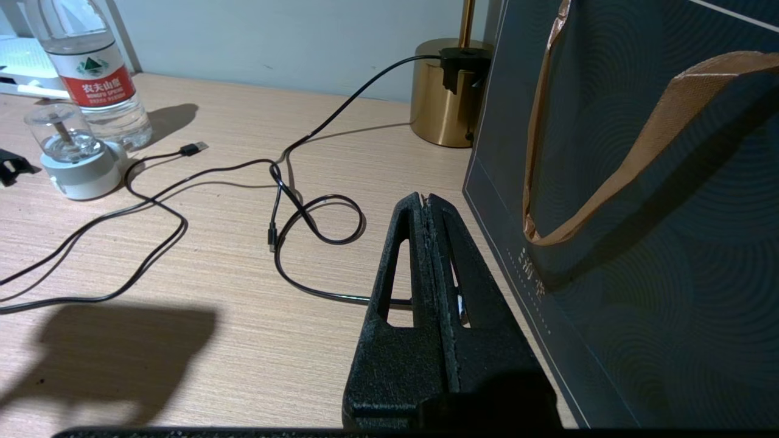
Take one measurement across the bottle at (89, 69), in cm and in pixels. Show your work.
Physical span ≈ 6.2 cm
Endpoints: (65, 84), (119, 52)
Span in the image = √((119 − 65)² + (84 − 52)²) = 63 px
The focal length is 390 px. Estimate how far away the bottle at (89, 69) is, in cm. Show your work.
Distance from the camera = focal length × physical span / span in the image = 390 × 6.2 / 63 = 38.4 cm
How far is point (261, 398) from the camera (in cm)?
26.5
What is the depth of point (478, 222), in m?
0.408
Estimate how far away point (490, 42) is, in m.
0.524
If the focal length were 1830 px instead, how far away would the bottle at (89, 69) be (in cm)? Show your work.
Distance from the camera = focal length × physical span / span in the image = 1830 × 6.2 / 63 = 180.1 cm
